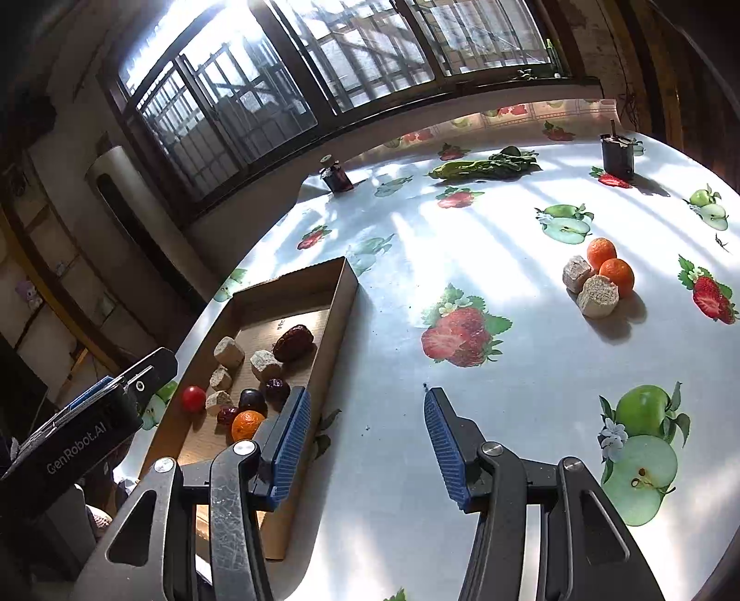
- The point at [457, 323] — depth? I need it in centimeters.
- approx. 23.0 cm
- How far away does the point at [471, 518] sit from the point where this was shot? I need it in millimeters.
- approx. 124 mm
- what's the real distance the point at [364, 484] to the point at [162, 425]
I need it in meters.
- approx. 0.254 m
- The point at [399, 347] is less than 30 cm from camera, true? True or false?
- true
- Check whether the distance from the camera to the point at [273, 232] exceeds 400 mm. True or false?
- true
